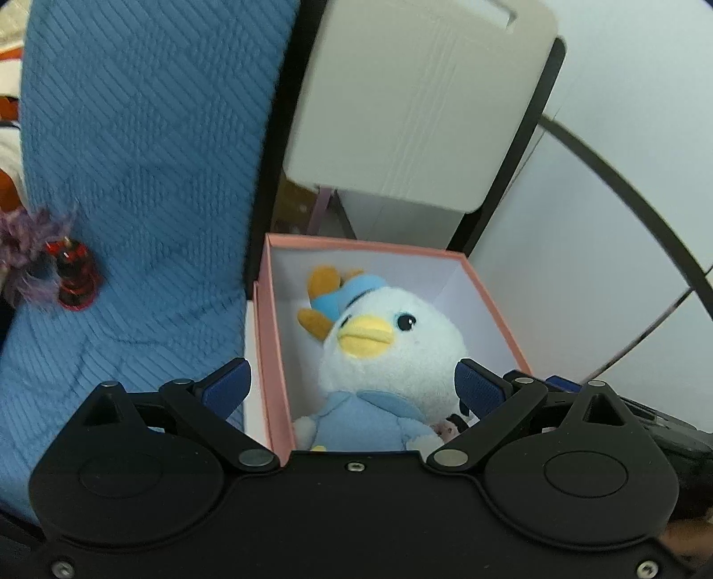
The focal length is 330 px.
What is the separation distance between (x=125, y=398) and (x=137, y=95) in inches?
14.91

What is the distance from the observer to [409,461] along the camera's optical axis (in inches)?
2.49

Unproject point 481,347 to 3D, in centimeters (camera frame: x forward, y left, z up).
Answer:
(48.0, -18.6, -8.0)

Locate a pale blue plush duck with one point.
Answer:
[391,356]

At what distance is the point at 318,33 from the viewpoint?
271mm

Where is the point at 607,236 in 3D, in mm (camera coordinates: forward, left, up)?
(403, -384, 90)

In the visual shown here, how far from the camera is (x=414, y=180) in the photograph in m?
0.45

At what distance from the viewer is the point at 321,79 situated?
31.1 centimetres

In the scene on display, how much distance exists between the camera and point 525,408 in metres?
0.08

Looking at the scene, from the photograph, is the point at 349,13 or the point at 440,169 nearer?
the point at 349,13

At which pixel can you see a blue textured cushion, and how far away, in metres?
(146, 155), 0.319 metres

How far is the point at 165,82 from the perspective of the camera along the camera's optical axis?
26.6 cm

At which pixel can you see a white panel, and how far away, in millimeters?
[414,102], 360 millimeters

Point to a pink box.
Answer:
(267, 339)

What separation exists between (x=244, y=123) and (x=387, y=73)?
0.17 m

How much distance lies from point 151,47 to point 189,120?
0.367ft

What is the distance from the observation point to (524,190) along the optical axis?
1.757ft

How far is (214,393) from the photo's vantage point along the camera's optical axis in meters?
0.10

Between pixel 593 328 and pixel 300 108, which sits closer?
pixel 300 108

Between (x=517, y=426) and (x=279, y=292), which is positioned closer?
(x=517, y=426)

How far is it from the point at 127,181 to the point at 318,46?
0.948 feet
